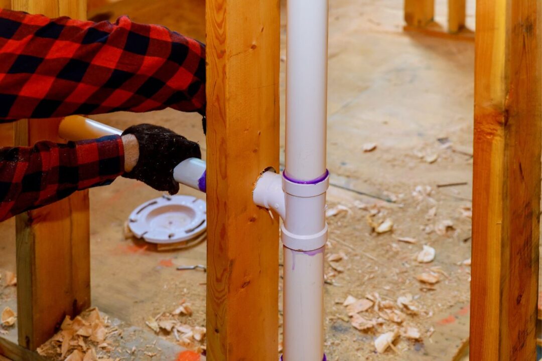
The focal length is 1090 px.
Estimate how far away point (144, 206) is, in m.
2.63
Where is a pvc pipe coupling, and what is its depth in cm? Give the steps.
Pixel: (296, 208)
Endpoints: (268, 171), (324, 245)
Size in the image = sqrt((324 - 268)**2 + (245 - 171)**2) = 93 px
Physical size ~ 13.4 cm
Depth = focal length * physical size / size in the image = 1090 * 13.4 / 93 = 157.1 cm
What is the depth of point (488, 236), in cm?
148.7
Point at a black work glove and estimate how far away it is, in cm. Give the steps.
Pixel: (160, 156)
Endpoints: (154, 125), (169, 193)
Size in the image = sqrt((169 - 154)**2 + (193 - 125)**2) = 70 px
Physical size ~ 11.1 cm
Depth = focal length * physical size / size in the image = 1090 * 11.1 / 70 = 172.8 cm
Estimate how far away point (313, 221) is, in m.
1.57
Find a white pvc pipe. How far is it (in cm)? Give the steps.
Pixel: (99, 130)
Endpoints: (61, 121), (206, 179)
Size in the image = sqrt((206 - 61)**2 + (179 - 121)**2) = 156 px
Physical size ~ 26.1 cm
Depth = focal length * physical size / size in the image = 1090 * 26.1 / 156 = 182.4 cm
